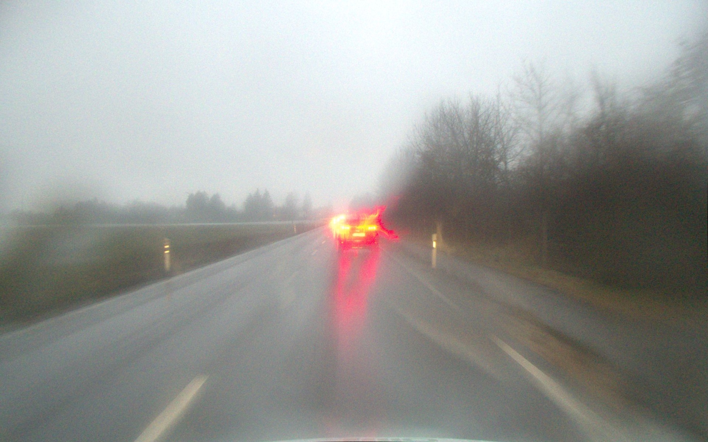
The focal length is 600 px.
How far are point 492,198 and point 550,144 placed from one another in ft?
55.3

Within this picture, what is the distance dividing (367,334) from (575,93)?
2711 cm

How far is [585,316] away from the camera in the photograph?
10.4 m

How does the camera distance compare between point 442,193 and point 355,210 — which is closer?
point 355,210

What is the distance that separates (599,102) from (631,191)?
9.14 m

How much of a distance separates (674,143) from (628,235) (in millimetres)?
3034

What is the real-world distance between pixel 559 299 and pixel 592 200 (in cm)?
925

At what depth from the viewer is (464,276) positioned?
1623 centimetres

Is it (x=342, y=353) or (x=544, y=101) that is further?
(x=544, y=101)

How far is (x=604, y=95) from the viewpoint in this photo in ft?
76.0

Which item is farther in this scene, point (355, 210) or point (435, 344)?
point (355, 210)

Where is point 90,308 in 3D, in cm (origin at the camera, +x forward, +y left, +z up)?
(1142, 516, -167)

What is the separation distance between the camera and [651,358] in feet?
24.5

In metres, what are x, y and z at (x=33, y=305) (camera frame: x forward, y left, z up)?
(11.20, 6.13, -1.59)

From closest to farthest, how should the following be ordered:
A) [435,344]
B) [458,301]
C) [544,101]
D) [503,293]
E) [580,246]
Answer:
1. [435,344]
2. [458,301]
3. [503,293]
4. [580,246]
5. [544,101]

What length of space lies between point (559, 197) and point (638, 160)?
6507 millimetres

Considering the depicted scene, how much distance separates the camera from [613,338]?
8573 millimetres

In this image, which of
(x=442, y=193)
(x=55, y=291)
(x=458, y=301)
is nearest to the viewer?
(x=458, y=301)

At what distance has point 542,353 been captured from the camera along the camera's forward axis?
7405 mm

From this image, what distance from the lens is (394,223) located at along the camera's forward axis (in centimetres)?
2461

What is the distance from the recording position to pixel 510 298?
11.9 metres

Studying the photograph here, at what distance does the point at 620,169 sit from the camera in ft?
52.0

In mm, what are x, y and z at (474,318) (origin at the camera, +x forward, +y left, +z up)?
(9299, -1791, -1511)
